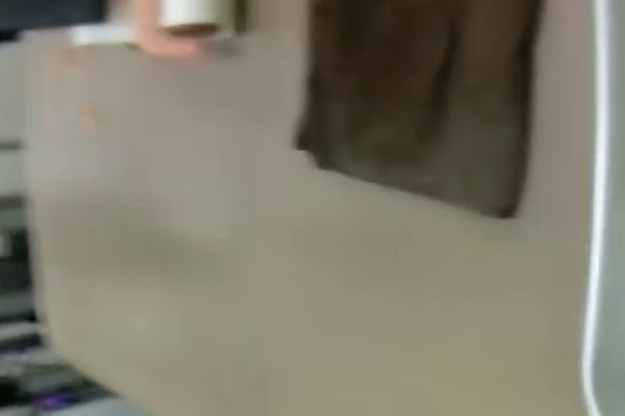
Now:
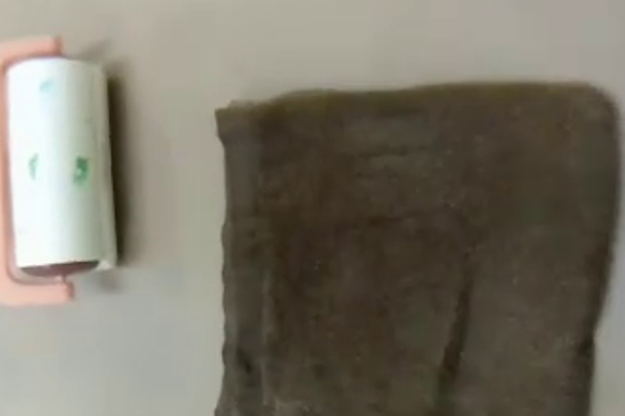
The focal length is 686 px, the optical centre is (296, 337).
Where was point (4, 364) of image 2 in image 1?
[145, 127]
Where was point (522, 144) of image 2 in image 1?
out of view
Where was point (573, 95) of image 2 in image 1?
out of view
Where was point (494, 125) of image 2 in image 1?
out of view
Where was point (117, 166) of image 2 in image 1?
out of view
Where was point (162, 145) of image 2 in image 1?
out of view
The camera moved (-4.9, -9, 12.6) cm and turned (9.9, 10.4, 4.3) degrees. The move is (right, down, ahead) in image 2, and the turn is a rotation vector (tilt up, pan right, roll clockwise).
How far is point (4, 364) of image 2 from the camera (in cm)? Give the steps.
In image 1: (145, 127)
Lens distortion: too large to triangulate
Depth ≈ 44.0 cm
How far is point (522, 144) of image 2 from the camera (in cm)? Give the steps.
In image 1: out of view, so can't triangulate
Depth ≈ 20.8 cm
